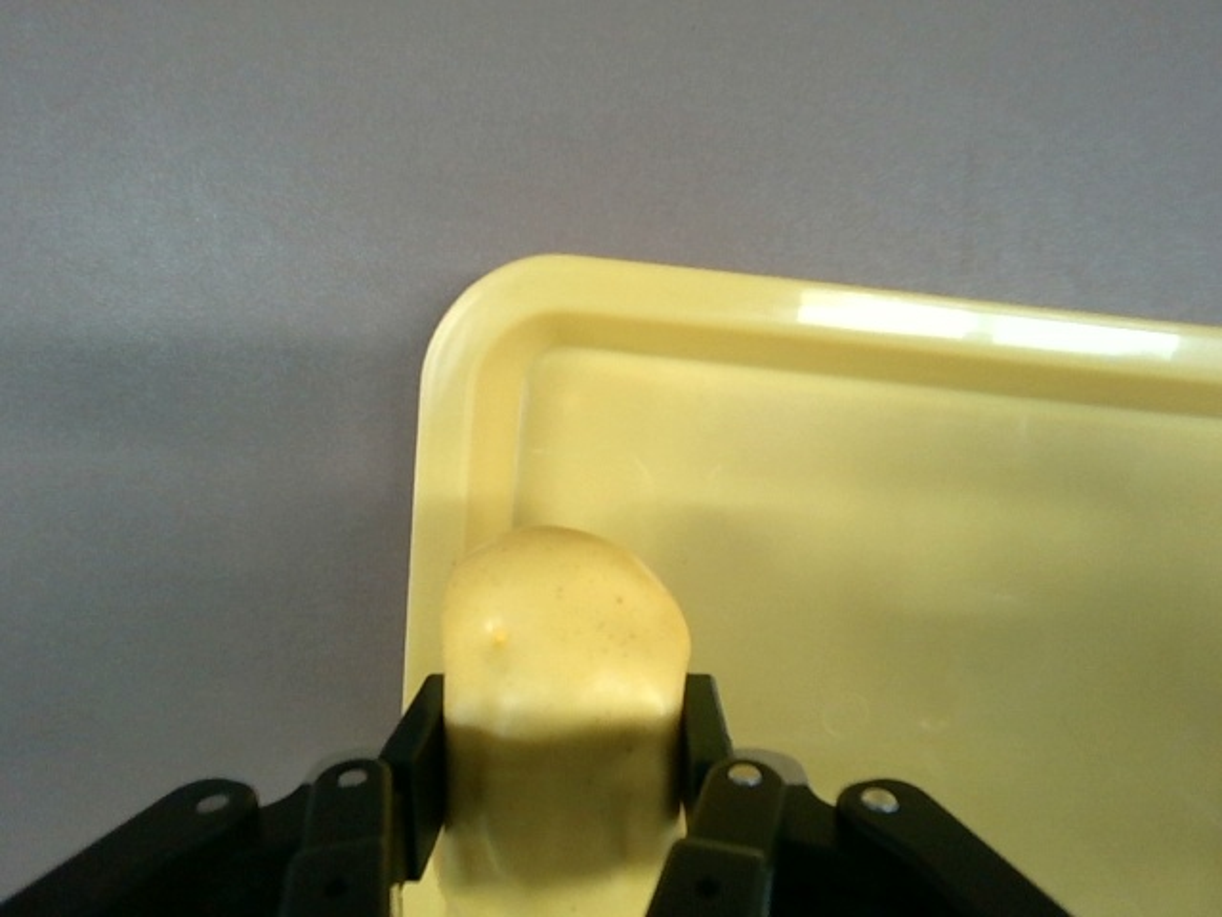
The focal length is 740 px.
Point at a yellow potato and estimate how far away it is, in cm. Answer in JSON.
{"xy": [566, 696], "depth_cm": 12.8}
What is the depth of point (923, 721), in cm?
24.0
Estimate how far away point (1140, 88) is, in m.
0.21
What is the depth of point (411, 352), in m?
0.23
